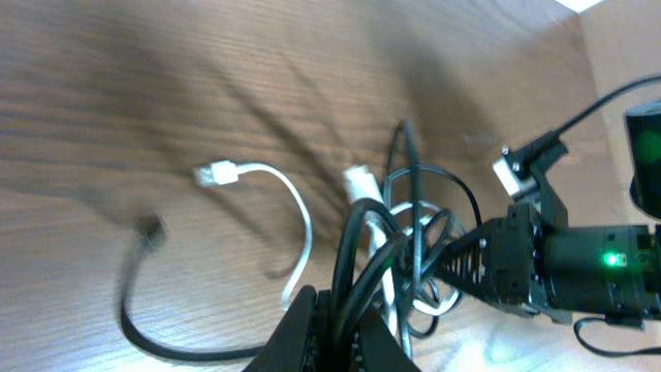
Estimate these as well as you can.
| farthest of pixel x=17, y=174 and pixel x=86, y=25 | pixel x=86, y=25 |
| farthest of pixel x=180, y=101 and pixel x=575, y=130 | pixel x=575, y=130 |
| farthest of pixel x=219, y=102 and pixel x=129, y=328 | pixel x=219, y=102 |
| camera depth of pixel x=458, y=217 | 0.389 metres |
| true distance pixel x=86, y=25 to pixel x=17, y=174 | 0.101 metres |
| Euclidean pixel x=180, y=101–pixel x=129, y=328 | 0.148 metres |
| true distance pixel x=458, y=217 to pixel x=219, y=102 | 0.286 metres |
